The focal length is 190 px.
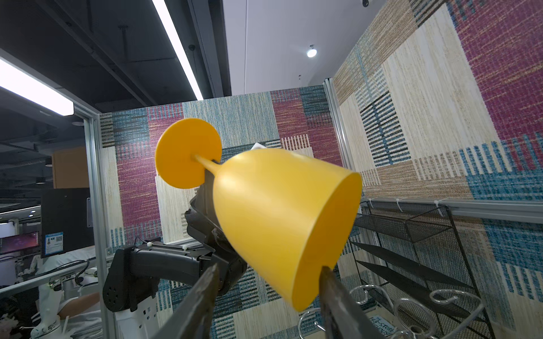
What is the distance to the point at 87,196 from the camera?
0.79 metres

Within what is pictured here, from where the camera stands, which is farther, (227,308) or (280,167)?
(227,308)

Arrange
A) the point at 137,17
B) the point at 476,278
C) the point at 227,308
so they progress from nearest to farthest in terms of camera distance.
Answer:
the point at 476,278 < the point at 227,308 < the point at 137,17

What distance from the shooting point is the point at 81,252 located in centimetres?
78.6

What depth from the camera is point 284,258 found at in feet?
0.30

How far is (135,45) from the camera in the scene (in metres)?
2.63

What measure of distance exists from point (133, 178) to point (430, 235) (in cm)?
96.3

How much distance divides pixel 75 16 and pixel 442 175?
2.94 metres

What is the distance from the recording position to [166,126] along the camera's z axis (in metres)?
0.79

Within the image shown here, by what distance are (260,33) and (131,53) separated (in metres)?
2.04

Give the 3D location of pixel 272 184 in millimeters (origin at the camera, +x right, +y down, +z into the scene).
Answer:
(2, 9, 106)

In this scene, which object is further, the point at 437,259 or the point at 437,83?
the point at 437,259

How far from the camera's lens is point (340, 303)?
0.229 feet

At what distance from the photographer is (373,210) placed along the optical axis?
2.391 feet

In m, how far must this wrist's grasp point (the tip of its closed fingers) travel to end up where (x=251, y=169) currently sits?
0.06

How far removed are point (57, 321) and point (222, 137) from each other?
1.18 metres

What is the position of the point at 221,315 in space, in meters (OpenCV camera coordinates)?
(-0.182, 0.530, 0.735)

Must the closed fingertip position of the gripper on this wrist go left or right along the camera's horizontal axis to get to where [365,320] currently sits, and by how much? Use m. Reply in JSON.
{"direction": "right", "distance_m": 0.031}

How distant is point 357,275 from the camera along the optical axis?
2.687ft

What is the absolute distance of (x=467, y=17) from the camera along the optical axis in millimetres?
383

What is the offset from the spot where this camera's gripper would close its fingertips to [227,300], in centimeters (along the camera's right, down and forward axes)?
(-16.0, 43.2, 64.9)

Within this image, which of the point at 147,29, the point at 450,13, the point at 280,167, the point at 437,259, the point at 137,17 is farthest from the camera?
the point at 147,29

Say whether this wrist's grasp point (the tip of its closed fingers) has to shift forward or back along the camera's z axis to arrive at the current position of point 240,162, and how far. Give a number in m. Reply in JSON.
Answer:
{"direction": "forward", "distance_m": 0.037}

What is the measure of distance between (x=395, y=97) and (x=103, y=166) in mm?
1051

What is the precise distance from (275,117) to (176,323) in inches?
33.49

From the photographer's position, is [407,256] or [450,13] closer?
[450,13]

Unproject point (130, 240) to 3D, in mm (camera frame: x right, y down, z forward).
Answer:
(-521, 256, 719)
